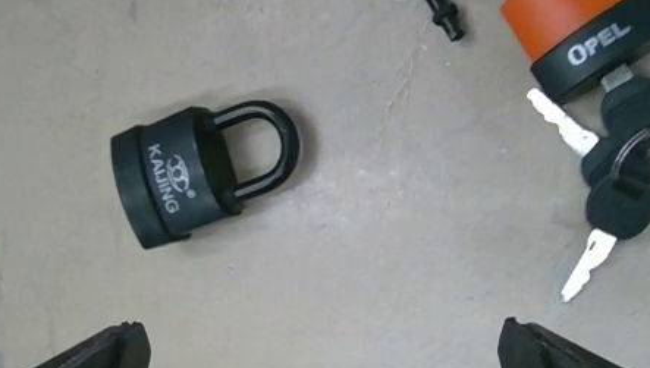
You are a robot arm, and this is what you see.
please estimate depth for the spot at (631, 324)
A. 0.231 metres
B. 0.342 metres
A. 0.231 metres
How far away from the viewer does the spot at (589, 274) sit?
A. 0.151 metres
B. 0.237 metres
B. 0.237 metres
From the camera's point of view, which is nearer: the spot at (87, 211) or the spot at (581, 296)?
A. the spot at (87, 211)
B. the spot at (581, 296)
B. the spot at (581, 296)
Work out how far the spot at (552, 54) is from the camera's viewpoint.
A. 0.054 metres
B. 0.438 metres
C. 0.218 metres
D. 0.108 metres
C. 0.218 metres
